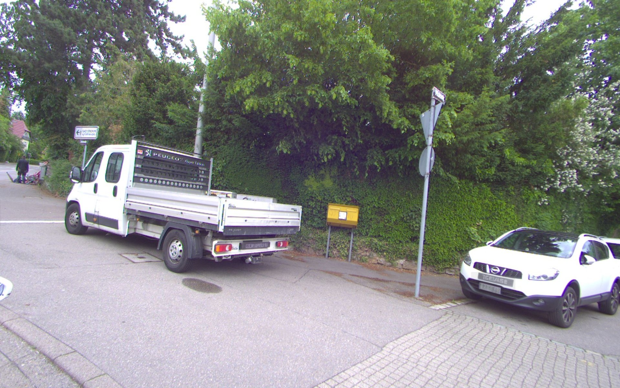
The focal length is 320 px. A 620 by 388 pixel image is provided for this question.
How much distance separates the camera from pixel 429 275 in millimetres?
8726

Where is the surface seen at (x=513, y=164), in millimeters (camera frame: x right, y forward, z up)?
(5650, 8924, 1023)

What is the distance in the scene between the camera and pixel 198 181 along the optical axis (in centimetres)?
772

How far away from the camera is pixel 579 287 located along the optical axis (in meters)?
5.54

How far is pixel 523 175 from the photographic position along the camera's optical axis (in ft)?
29.5

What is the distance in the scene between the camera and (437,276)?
29.2 ft

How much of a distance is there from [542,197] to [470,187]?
108 inches

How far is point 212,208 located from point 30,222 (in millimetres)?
6949

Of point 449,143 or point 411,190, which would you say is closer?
point 449,143

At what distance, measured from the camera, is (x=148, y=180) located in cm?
671

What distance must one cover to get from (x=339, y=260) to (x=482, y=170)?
14.9 feet

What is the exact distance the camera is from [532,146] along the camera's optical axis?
9.08 meters

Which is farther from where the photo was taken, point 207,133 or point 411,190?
point 207,133

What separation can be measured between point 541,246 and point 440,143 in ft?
10.5

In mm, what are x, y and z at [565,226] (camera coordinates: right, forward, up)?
(8437, 10572, -764)

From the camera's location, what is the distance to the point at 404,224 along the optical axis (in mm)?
8871

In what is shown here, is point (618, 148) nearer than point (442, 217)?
No

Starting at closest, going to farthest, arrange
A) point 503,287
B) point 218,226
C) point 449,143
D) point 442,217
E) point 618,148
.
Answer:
point 218,226
point 503,287
point 449,143
point 442,217
point 618,148

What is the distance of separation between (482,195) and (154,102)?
10.5 m

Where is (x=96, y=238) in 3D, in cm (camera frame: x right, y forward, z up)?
(-513, 758, -82)

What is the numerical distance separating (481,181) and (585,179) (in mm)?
4601

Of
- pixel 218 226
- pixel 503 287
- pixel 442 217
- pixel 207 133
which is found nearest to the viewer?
pixel 218 226

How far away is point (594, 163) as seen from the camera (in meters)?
10.3
